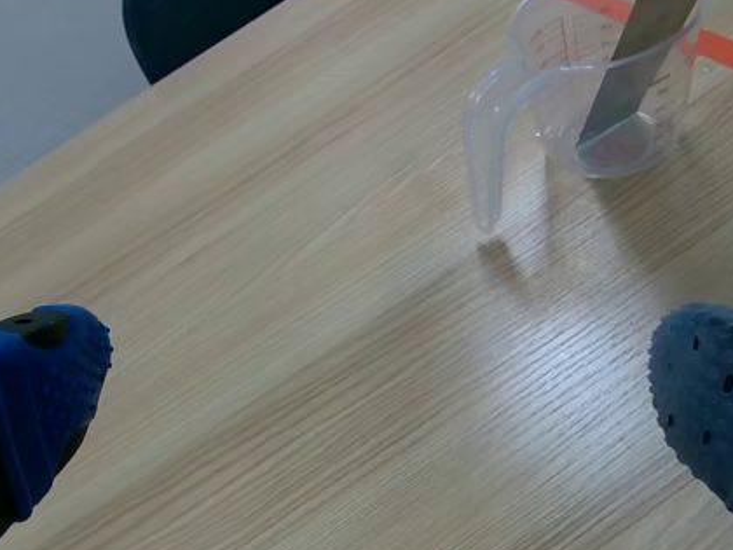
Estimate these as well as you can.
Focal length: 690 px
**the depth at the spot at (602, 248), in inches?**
14

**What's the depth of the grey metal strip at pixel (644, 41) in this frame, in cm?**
34

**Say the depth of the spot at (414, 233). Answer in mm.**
412

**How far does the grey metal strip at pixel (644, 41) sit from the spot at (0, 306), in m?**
0.46

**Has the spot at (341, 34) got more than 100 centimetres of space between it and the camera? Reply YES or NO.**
NO

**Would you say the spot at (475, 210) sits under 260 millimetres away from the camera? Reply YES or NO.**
NO

